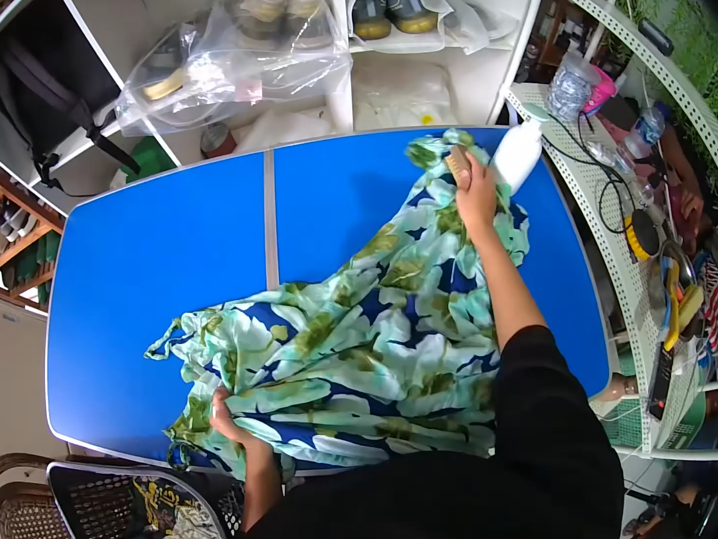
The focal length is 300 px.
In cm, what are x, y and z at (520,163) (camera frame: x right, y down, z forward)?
(28.1, -17.7, 44.3)

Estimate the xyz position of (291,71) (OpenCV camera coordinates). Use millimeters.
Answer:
(-105, -339, 428)

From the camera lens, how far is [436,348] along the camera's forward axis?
0.39 metres

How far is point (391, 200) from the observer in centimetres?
51.8

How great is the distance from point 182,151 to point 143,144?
0.430 feet

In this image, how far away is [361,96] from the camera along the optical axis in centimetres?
80.1

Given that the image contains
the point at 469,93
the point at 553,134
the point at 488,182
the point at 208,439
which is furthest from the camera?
the point at 469,93

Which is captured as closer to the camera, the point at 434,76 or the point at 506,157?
the point at 506,157

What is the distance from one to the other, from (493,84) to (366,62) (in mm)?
380

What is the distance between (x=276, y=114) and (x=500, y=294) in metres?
0.83

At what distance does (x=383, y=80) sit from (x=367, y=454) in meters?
0.91

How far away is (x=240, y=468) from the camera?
35.0 centimetres

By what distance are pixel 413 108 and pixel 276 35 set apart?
19.07 inches

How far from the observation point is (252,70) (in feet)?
1.33

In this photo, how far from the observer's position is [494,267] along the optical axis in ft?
1.31

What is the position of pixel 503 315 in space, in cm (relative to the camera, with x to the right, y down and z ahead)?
(19.1, 6.0, 36.3)

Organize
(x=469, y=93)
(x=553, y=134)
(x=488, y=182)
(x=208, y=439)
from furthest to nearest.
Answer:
(x=469, y=93)
(x=553, y=134)
(x=488, y=182)
(x=208, y=439)

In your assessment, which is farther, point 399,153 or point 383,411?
point 399,153

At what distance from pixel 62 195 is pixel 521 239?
44.32 inches

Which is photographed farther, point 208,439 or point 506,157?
point 506,157

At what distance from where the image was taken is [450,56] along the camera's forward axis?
29.57 inches

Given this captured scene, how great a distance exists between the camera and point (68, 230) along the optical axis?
1.756ft

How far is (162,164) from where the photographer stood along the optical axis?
0.70 metres
